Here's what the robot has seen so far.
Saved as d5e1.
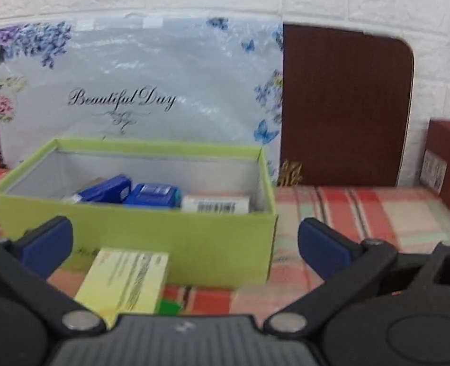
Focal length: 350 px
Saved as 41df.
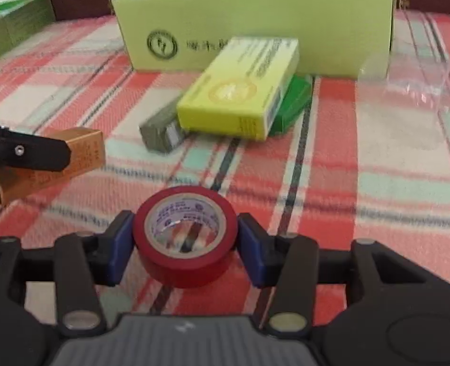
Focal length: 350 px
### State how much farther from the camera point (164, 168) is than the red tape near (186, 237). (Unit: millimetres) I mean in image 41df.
51

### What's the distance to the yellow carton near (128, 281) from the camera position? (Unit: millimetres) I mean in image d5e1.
285

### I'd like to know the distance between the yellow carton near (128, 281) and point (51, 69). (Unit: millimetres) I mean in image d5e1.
389

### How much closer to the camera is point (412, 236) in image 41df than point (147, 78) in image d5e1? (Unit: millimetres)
307

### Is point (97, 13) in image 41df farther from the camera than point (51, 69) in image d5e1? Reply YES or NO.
YES

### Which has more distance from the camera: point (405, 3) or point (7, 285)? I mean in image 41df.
point (405, 3)

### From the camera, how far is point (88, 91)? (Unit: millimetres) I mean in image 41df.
370

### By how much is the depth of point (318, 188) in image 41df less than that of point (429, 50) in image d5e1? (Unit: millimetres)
256

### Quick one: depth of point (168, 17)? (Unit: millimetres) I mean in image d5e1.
472

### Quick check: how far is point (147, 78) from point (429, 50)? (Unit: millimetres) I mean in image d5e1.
466

